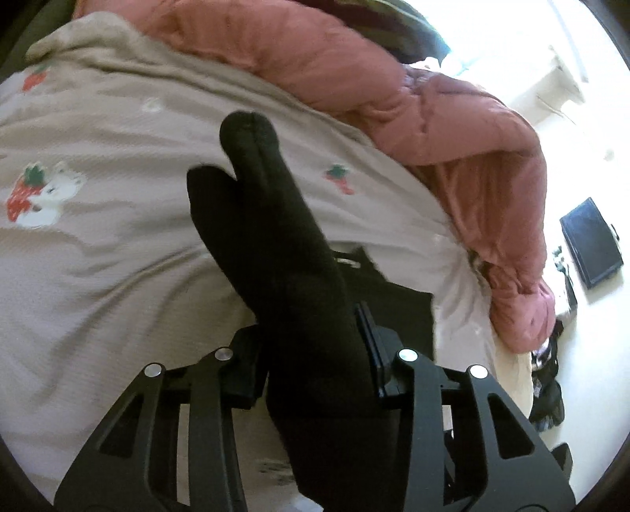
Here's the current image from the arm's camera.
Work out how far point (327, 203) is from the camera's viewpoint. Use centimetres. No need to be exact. 33
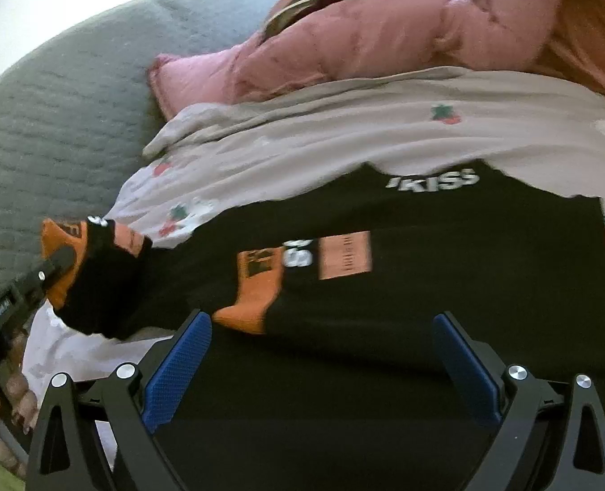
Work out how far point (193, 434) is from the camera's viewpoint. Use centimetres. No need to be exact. 15
